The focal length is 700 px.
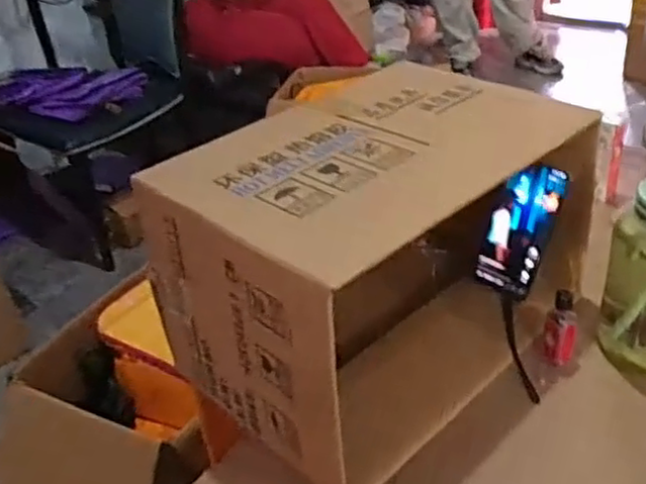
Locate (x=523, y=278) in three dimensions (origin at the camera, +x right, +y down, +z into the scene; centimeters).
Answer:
(23.8, 4.3, 81.7)

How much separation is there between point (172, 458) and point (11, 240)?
5.094 feet

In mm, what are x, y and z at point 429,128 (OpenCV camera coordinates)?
(124, -132, 803)

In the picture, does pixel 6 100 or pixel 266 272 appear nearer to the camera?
pixel 266 272

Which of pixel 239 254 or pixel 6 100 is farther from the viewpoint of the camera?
pixel 6 100

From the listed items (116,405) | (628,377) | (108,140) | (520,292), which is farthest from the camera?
(108,140)

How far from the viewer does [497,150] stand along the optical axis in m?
0.815

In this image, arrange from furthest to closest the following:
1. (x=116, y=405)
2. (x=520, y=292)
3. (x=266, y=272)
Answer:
(x=116, y=405) → (x=520, y=292) → (x=266, y=272)

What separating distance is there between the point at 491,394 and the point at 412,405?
0.277 feet

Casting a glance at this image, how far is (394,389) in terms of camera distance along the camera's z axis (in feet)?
2.492

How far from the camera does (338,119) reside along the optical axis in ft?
2.509

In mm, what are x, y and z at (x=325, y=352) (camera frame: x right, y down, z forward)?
(2, 85, 542)

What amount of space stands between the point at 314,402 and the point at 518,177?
0.383m

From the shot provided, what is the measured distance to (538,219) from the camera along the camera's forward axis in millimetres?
800

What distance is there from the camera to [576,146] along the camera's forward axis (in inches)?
29.72

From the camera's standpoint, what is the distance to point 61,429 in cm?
159.7

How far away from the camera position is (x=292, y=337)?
22.34 inches

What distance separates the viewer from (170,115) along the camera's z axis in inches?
95.98

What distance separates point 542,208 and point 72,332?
1.080 meters

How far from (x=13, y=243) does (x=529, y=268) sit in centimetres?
210.0

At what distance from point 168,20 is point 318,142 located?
1.743 m

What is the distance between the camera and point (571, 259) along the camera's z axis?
2.660 feet

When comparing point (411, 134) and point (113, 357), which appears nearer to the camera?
point (411, 134)
